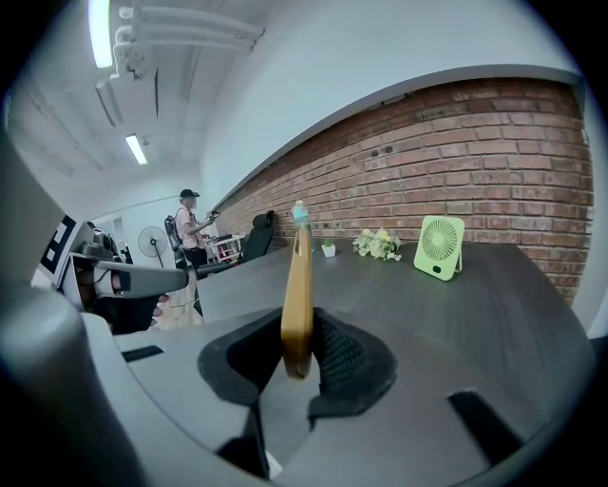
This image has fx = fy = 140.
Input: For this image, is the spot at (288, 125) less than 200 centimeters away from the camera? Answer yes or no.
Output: Yes
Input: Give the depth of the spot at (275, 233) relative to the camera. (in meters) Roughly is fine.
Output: 1.51 meters
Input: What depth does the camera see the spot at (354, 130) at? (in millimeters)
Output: 647 millimeters
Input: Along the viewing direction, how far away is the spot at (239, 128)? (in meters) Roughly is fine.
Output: 1.24 meters
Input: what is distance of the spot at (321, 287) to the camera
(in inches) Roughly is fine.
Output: 16 inches
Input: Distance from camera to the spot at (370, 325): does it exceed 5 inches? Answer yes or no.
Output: Yes
